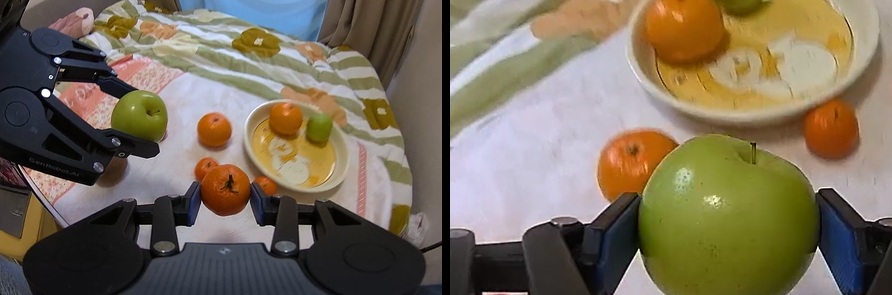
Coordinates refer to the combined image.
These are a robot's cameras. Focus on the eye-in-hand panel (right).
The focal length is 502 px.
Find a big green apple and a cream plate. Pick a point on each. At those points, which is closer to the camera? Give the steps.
Big green apple: at (728, 228), depth: about 11.9 cm
Cream plate: at (862, 27), depth: about 38.1 cm
Compare the depths: 11.9 < 38.1
Closer to the camera: big green apple
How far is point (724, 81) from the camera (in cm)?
38.0
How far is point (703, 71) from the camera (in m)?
0.39
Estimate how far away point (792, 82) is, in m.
0.37
